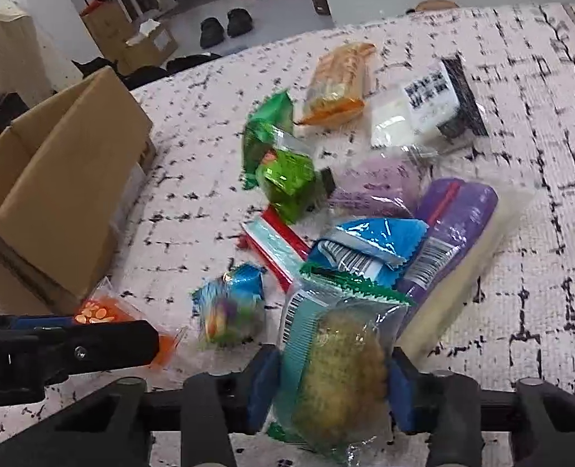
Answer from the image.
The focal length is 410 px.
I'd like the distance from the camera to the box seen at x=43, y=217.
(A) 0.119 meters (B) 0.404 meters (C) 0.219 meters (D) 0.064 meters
(C) 0.219 meters
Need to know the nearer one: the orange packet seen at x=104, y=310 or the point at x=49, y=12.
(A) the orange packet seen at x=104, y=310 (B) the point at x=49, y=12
(A) the orange packet seen at x=104, y=310
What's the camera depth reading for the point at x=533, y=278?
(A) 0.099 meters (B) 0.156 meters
(B) 0.156 meters
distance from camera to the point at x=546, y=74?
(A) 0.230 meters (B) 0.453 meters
(A) 0.230 meters
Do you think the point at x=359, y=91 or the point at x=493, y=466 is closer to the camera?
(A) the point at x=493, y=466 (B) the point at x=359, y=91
(A) the point at x=493, y=466
